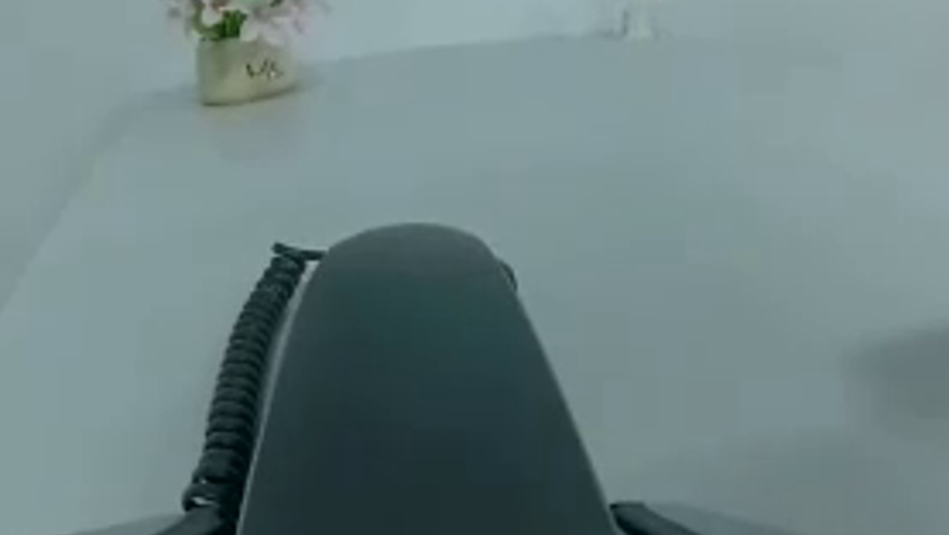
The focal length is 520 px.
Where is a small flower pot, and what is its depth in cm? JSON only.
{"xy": [241, 73], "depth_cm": 56.3}
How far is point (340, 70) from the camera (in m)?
0.700
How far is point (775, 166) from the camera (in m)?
0.327
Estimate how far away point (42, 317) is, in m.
0.211
